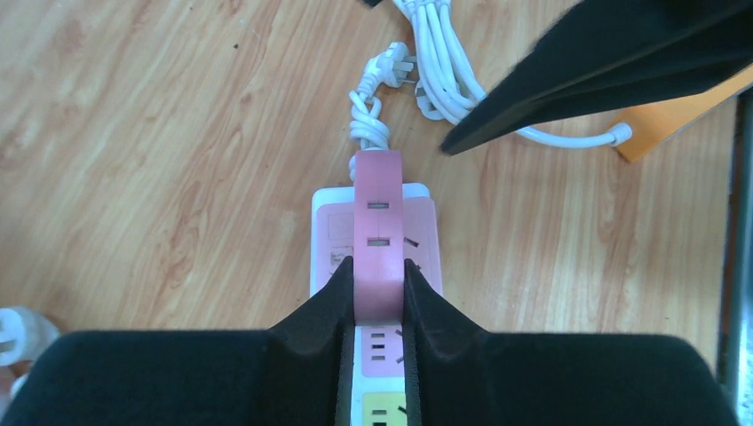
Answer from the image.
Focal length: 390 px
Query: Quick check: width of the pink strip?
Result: 1.6 cm
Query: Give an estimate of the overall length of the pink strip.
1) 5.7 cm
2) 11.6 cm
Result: 1
